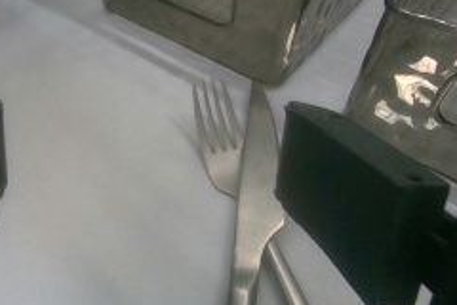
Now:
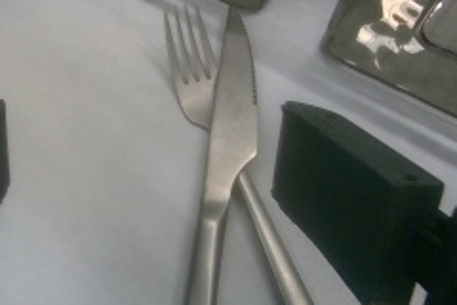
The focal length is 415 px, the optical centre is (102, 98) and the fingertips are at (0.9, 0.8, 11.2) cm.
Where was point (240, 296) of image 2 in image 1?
out of view
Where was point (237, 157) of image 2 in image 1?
[265, 226]
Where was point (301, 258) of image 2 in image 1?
out of view
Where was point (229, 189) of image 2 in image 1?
[259, 258]
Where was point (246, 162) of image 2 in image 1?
[274, 232]
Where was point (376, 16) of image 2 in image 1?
[392, 93]
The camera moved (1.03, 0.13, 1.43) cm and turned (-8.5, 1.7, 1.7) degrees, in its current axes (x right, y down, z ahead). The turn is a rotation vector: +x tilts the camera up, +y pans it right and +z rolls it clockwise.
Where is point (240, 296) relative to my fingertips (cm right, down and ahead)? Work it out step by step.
Same point in image 1: out of view, so can't triangulate
Depth by eye ~ 15.2 cm
Right of the camera = (x - centre x) * depth / focal length = (240 - 102) * 15.2 / 415 = 5.1 cm
Down from the camera = (y - centre y) * depth / focal length = (296 - 98) * 15.2 / 415 = 7.3 cm
From the fingertips = (right, down, depth) - fingertips = (5.1, 7.3, 15.2) - (0.9, 0.8, 11.2) = (4.2, 6.5, 4.0) cm
Would the fingertips close on that exact spot? no
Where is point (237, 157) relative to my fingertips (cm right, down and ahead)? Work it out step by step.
Same point in image 1: (265, 226)
Lens distortion: small
Corrected for the turn = (265, 226) rotated by (8.5, -1.7, -1.7) degrees = (249, 156)
Parallax in x = 249 - 237 = 12 px
Pixels from centre = 249 - 102 = 147 px
Depth = (focal length * move right - pixels from centre * move ahead) / parallax = (415 * 1.03 - 147 * 1.43) / 12 = (427.45 - 210.21) / 12 = 217.24 / 12 = 18.1 cm
Right of the camera = (x - centre x) * depth / focal length = (237 - 102) * 18.1 / 415 = 5.9 cm
Down from the camera = (y - centre y) * depth / focal length = (157 - 98) * 18.1 / 415 = 2.6 cm
From the fingertips = (right, down, depth) - fingertips = (5.9, 2.6, 18.1) - (0.9, 0.8, 11.2) = (5.0, 1.8, 6.9) cm
Would the fingertips close on that exact spot? no
